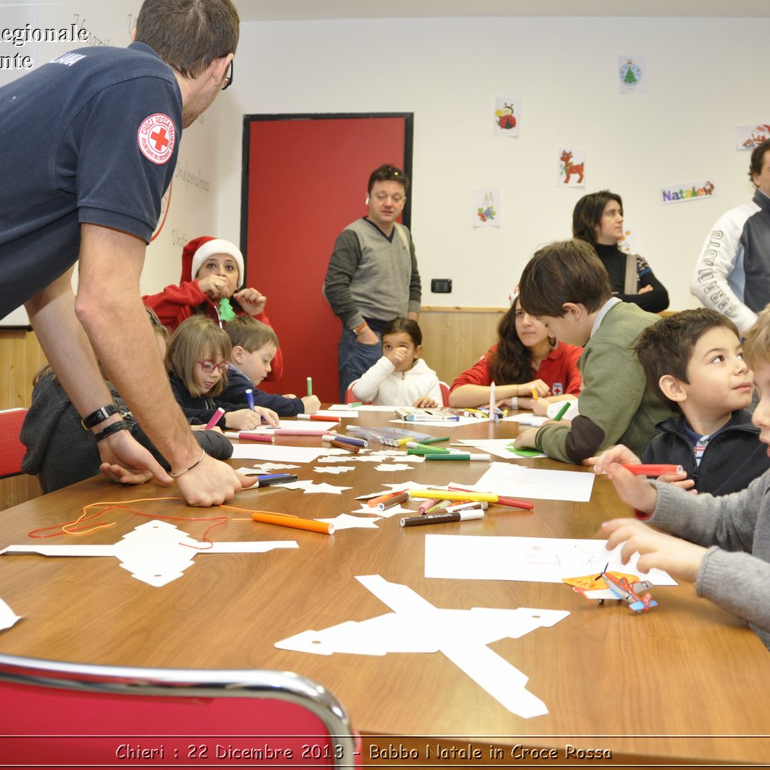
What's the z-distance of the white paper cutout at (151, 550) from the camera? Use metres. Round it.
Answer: Close to 1.14 m.
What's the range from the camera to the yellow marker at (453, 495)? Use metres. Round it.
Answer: 1.37 m, roughly.
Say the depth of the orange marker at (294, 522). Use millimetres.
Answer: That's 1242 mm.
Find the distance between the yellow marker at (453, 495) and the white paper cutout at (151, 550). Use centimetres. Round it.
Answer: That's roughly 40 cm.
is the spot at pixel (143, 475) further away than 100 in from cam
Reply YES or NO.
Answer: NO
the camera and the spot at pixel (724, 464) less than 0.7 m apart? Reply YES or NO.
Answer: NO
